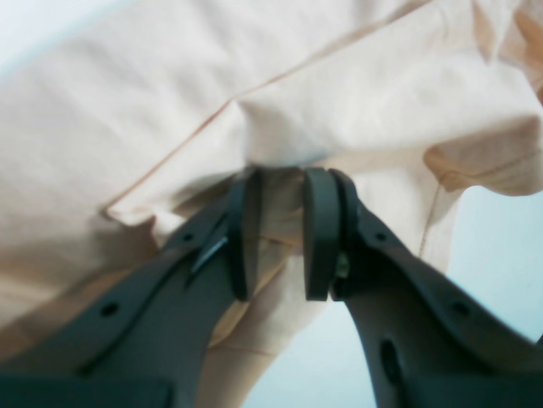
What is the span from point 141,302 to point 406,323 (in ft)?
0.183

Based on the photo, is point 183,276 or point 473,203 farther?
point 473,203

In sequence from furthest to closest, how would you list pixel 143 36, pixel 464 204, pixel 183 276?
1. pixel 464 204
2. pixel 143 36
3. pixel 183 276

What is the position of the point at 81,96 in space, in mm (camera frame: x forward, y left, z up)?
(95, 56, 32)

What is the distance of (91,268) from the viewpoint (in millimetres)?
97

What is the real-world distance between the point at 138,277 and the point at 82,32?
0.267 feet

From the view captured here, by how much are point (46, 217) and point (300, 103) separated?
0.085 meters

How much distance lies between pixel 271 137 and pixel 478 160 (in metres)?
0.094

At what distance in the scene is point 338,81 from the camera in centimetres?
11.3

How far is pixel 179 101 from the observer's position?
0.331 ft

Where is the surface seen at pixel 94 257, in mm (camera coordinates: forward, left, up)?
(96, 54, -16)

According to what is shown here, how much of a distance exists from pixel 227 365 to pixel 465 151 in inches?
5.19

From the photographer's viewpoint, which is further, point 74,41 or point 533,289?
point 533,289

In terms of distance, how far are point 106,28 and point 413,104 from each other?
0.119 metres

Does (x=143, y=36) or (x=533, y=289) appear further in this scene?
(x=533, y=289)

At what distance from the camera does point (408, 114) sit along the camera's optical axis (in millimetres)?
130

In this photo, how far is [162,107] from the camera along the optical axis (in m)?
0.099

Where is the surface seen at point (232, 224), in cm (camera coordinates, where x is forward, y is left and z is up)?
(8.7, 1.1, -0.6)

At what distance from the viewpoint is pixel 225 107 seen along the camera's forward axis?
105 millimetres

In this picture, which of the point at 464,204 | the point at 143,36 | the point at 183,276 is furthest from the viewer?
the point at 464,204

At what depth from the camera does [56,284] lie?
96mm

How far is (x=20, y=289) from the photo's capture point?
3.68 inches

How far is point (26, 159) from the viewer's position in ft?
0.304
